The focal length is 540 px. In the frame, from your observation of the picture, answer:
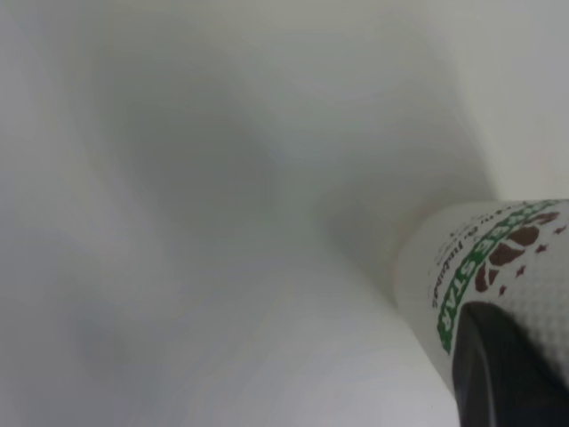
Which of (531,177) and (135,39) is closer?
(135,39)

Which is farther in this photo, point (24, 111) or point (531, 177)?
point (531, 177)

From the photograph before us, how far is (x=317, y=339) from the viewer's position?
0.240m

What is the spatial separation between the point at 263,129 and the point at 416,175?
2.77 inches

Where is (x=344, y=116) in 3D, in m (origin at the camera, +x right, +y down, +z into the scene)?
(0.023, -0.045, 0.237)

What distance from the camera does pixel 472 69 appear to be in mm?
241

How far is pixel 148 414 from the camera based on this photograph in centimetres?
23.5

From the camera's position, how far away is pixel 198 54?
0.229 meters

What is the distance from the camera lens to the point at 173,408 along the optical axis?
0.236 metres

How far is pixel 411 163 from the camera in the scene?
0.790 feet

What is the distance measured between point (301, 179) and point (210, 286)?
0.201 ft

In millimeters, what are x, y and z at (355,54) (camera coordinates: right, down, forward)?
(28, -71, 236)

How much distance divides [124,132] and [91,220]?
0.039 m

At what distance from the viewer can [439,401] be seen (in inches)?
9.74

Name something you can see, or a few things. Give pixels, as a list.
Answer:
- cup (498, 258)

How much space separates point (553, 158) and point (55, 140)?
0.215m

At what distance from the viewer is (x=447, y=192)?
24.1cm
